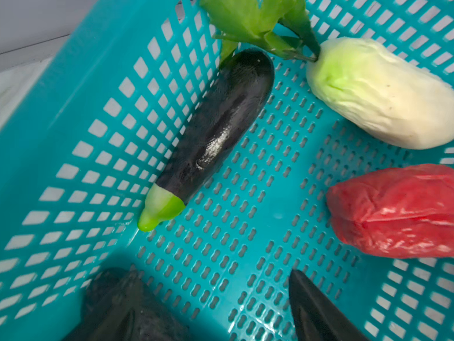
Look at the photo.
Is a small leftward camera yaw a good way to centre the basket located at (35, 135)?
(1) yes
(2) no
1
Right or left: which direction should I push the basket located at (35, 135) to widen its gap from the photo's centre line?
(1) right
(2) left
2
